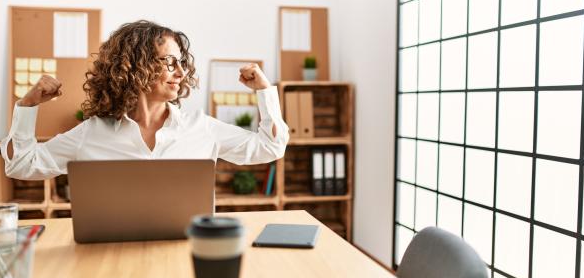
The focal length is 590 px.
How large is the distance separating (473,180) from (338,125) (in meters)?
1.89

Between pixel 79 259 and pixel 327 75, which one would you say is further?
pixel 327 75

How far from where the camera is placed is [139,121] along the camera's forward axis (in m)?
2.20

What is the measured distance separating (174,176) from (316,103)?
3.33 metres

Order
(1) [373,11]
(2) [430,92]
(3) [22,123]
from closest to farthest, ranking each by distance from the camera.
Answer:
(3) [22,123] → (2) [430,92] → (1) [373,11]

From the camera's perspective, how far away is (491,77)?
2.85 m

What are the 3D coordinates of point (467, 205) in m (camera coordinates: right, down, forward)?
(0.91, 0.35, 3.07)

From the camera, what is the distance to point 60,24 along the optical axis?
4.27 meters

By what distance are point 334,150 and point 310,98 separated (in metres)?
0.44

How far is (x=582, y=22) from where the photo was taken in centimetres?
226

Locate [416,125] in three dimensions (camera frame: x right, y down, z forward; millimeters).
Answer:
(773, -84, 3676)

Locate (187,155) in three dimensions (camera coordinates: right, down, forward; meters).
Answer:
(-0.39, 0.06, 2.23)

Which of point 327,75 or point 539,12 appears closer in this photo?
point 539,12

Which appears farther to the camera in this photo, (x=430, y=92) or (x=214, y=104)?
(x=214, y=104)

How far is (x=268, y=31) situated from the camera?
15.2ft

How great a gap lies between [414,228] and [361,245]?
88 cm

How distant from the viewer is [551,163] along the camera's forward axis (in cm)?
242

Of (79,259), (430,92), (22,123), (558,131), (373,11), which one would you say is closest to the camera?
(79,259)

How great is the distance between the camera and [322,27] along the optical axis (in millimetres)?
4697

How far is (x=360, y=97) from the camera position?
4.41 m

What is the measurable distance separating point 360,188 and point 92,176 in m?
3.17

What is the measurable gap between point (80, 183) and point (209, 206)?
33 centimetres

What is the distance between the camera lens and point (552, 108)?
2415mm
